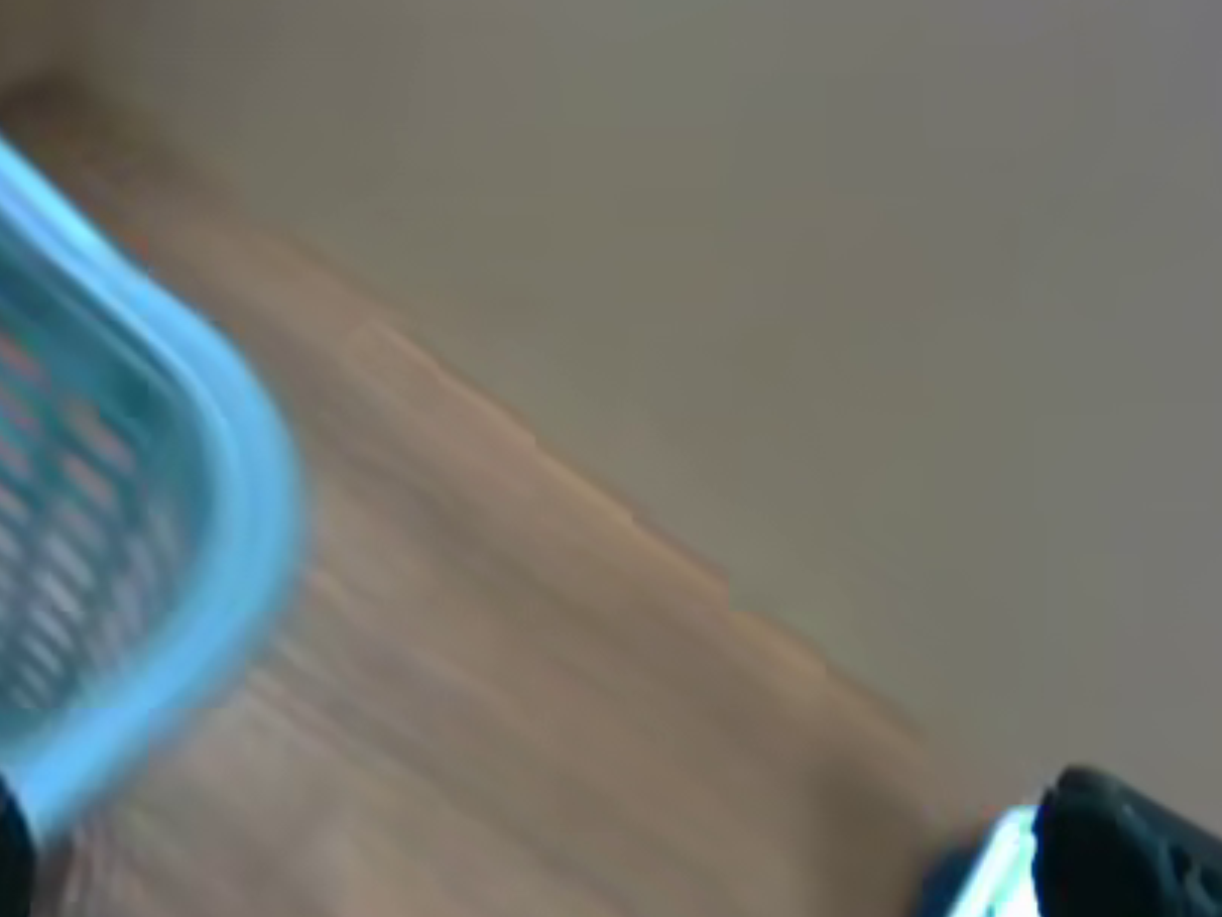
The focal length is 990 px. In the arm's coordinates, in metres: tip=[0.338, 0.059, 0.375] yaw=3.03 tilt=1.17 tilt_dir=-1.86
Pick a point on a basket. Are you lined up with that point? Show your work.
Basket: at (189, 449)
Spot straight below the gripper: below the image
Gap right in the image ≈ -0.045 m
Gap up in the image ≈ 0.130 m
Image right, in the arm's axes = (cos(yaw), sin(yaw)) = (cos(3.03), sin(3.03)) = (-0.994, 0.111)
Image up, in the arm's axes = (-sin(yaw), cos(yaw)) = (-0.111, -0.994)
Move = gap right × image right + gap up × image up = -0.045 × (-0.994, 0.111) + 0.130 × (-0.111, -0.994) = (0.030, -0.134) m
Target = tip + move = (0.338, 0.059) + (0.030, -0.134) = (0.368, -0.075) m
Distance to move = √(0.030² + (-0.134)²) = 0.137 m
Lined up (within 0.02 m)? 0.137 ≥ 0.02, so no
